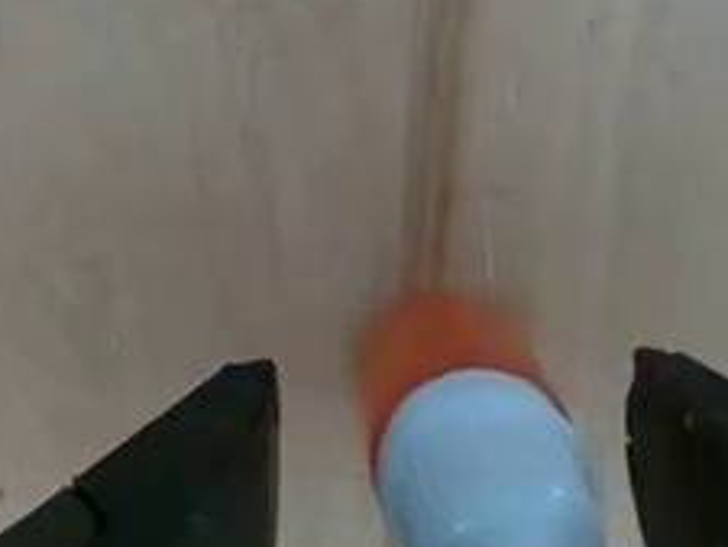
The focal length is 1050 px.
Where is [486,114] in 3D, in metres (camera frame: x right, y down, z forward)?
(0.013, -0.017, 0.114)

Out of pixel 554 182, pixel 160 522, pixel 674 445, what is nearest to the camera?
pixel 160 522

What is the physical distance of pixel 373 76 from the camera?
113mm

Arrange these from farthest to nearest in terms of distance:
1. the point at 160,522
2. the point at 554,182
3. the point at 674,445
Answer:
the point at 554,182 → the point at 674,445 → the point at 160,522

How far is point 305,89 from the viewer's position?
112 mm

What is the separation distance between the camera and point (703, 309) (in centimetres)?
12.0

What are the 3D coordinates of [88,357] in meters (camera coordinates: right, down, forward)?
(-0.031, 0.009, 0.117)

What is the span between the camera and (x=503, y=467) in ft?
0.298

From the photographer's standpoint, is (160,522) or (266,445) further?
(266,445)

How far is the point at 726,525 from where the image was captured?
0.085 m

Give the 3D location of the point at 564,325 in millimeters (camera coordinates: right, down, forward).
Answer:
(23, 6, 119)

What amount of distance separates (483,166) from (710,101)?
0.026 m

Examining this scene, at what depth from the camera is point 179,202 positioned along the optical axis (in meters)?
0.114

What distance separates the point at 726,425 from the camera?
0.087 meters

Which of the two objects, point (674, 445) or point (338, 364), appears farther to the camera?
point (338, 364)

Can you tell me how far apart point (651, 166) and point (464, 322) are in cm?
2.7

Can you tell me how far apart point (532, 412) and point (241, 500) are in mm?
28

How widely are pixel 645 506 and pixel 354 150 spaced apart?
0.153 feet

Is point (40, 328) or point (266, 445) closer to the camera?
point (266, 445)

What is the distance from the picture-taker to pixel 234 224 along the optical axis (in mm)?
115

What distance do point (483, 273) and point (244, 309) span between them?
1.06 inches

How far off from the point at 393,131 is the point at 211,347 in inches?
1.24

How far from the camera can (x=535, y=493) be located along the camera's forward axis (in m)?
0.089
